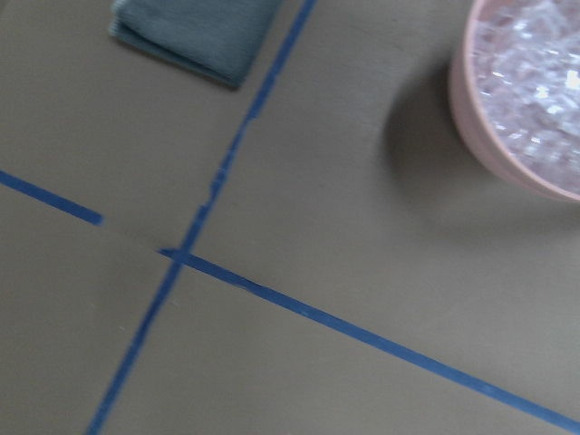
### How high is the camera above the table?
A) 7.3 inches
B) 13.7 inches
B)

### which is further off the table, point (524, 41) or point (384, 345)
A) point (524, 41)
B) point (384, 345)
A)

